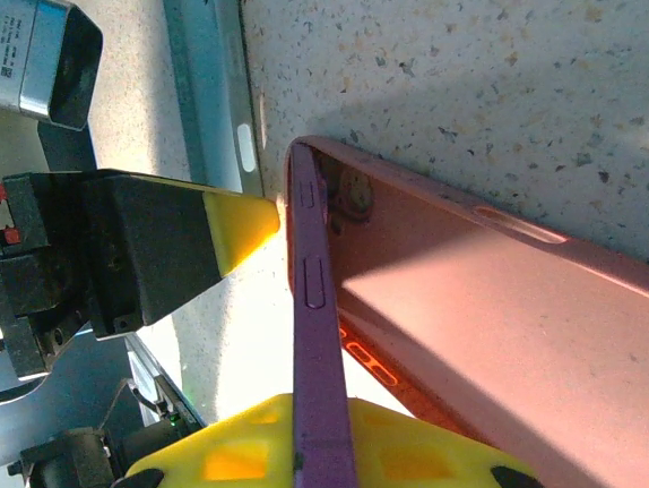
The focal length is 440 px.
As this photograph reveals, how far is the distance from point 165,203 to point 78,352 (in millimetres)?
638

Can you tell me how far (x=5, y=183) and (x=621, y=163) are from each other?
0.167 meters

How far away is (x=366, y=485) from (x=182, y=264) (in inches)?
5.08

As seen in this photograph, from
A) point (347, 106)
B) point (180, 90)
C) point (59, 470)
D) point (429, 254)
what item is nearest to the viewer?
point (429, 254)

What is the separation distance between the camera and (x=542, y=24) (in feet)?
0.322

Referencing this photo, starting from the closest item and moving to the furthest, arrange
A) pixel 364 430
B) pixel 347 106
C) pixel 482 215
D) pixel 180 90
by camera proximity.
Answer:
pixel 364 430 < pixel 482 215 < pixel 347 106 < pixel 180 90

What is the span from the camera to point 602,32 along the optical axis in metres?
0.089

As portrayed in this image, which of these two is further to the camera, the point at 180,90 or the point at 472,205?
the point at 180,90

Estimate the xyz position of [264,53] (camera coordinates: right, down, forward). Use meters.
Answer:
(-0.026, -0.082, 0.192)

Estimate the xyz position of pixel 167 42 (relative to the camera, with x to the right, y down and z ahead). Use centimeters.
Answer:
(-9.9, -12.7, 28.1)

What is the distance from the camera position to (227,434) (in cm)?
7.3

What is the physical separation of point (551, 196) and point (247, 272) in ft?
0.597

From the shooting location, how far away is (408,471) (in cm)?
7.0

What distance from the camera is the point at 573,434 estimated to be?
0.341 ft

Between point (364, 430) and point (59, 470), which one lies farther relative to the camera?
point (59, 470)

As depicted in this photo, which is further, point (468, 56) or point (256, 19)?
point (256, 19)

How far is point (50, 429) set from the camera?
0.673 m

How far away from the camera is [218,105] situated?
0.766 feet

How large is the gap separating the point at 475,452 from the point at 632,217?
6.0cm

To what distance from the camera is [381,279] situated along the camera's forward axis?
150 mm

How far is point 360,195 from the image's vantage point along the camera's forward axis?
0.494 ft

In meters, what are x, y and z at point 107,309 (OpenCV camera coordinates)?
(-0.086, 0.026, 0.174)

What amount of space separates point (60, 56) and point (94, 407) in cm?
70.8
